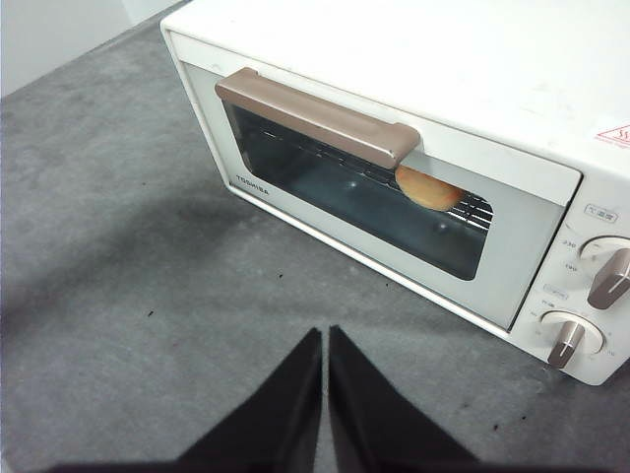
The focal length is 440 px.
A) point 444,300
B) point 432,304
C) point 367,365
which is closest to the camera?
point 367,365

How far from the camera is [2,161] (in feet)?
1.882

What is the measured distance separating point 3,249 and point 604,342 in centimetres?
55.4

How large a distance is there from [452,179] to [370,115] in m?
0.058

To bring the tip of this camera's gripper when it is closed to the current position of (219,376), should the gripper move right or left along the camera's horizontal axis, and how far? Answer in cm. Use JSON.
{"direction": "left", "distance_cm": 8.6}

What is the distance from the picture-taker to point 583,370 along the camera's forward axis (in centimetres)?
29.2

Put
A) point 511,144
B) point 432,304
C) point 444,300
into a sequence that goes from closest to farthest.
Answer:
1. point 511,144
2. point 444,300
3. point 432,304

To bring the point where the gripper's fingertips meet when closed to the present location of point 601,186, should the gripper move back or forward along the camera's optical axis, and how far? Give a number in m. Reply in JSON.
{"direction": "forward", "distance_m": 0.069}

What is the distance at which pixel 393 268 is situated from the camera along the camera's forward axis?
367 millimetres

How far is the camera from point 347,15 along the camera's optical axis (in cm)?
29.0

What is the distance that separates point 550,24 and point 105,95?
1.943ft

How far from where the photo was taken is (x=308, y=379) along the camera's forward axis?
91mm

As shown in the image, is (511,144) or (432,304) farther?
(432,304)

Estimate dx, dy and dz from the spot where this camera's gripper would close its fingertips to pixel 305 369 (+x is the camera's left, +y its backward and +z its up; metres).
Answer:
(0.005, 0.027, 0.001)

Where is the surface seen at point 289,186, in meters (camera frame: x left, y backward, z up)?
(0.032, -0.426, 0.047)

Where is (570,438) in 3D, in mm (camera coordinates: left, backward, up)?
(-172, -308, -141)

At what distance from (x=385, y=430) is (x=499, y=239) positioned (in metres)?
0.209

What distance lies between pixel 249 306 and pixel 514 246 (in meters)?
0.237

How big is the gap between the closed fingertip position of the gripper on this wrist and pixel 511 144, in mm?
140

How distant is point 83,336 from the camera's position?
15.81 inches

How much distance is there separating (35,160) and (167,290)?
300 millimetres

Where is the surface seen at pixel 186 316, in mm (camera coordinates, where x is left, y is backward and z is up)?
(123, -402, -74)

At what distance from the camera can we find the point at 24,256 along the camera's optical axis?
0.469 metres

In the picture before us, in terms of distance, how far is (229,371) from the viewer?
1.202 ft

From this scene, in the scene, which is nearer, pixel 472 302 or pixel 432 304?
pixel 472 302

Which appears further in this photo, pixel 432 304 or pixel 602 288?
pixel 432 304

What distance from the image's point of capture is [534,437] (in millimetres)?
311
